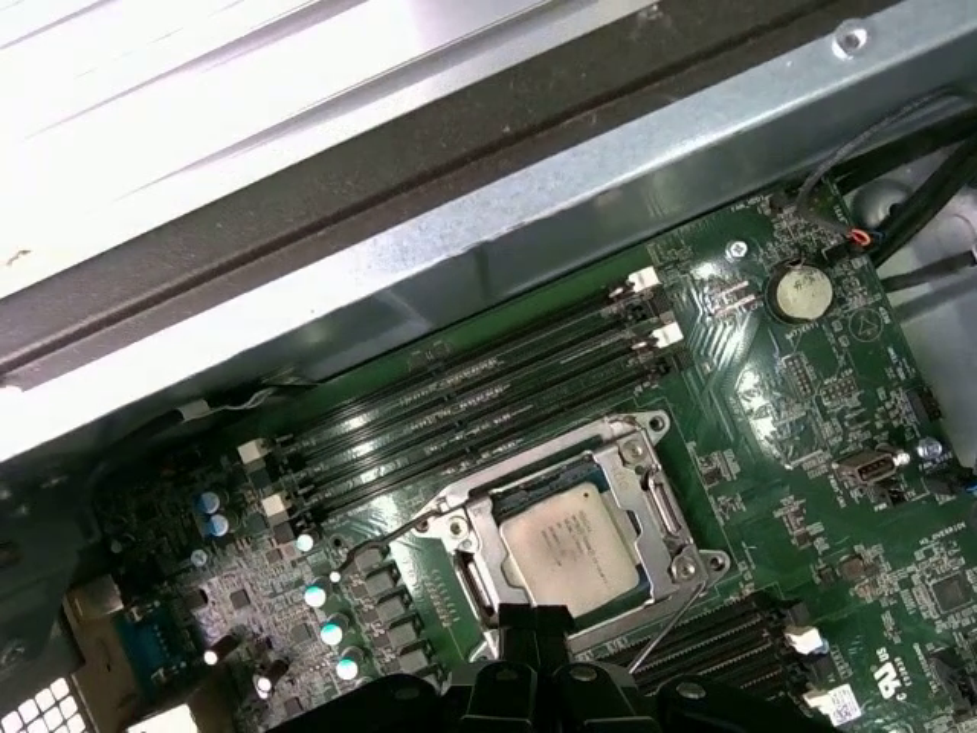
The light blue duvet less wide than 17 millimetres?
There isn't a light blue duvet in this view.
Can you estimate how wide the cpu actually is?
39 millimetres
